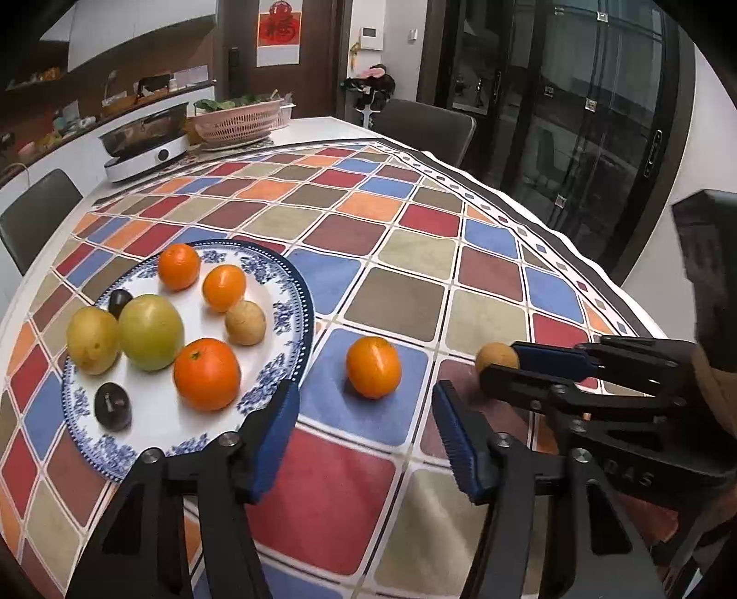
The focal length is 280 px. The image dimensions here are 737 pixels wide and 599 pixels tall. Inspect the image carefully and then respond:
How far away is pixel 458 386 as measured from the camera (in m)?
0.166

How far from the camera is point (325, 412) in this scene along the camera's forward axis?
0.491 ft

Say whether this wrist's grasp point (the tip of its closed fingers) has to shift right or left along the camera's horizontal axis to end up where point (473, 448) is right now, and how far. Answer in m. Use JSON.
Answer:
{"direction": "right", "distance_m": 0.032}

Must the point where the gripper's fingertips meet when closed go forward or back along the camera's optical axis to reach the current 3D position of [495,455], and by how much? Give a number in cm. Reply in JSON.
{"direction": "back", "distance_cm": 6.2}

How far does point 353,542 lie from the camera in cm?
10.1

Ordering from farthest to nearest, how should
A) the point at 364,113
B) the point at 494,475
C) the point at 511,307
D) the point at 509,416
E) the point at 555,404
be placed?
the point at 364,113, the point at 511,307, the point at 509,416, the point at 555,404, the point at 494,475

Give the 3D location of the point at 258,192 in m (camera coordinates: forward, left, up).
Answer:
(0.343, 0.146, 0.164)

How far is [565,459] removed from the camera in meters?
0.062

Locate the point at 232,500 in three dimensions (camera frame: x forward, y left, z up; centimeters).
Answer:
(5.1, 3.2, -4.4)

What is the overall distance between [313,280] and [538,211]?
4.383 ft

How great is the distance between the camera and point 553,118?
825mm

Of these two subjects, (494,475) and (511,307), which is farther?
(511,307)

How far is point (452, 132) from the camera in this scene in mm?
547

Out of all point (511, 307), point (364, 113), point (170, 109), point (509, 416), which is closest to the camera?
point (509, 416)

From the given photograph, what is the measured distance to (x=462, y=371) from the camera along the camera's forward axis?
174 millimetres

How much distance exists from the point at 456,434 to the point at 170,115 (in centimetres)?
75.1

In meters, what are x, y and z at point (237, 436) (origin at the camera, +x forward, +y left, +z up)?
(0.074, 0.039, -0.037)

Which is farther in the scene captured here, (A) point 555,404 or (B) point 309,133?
(B) point 309,133

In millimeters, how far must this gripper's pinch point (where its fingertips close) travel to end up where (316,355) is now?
55

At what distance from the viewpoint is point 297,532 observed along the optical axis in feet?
0.335

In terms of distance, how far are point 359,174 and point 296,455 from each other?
401 mm

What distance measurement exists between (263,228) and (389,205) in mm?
154

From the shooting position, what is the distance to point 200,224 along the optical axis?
283 millimetres

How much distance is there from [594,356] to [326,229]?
0.258 m

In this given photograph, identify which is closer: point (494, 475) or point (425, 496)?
point (494, 475)

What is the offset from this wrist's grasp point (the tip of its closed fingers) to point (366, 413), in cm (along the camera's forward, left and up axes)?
(2.0, -0.1, -2.1)

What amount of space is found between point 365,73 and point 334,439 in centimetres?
225.9
